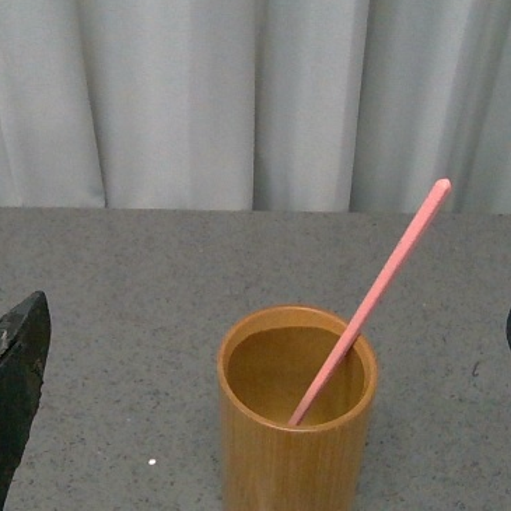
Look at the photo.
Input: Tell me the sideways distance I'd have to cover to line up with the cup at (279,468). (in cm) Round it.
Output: Probably 2 cm right.
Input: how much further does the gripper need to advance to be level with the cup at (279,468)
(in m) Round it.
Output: That'd be 0.09 m.
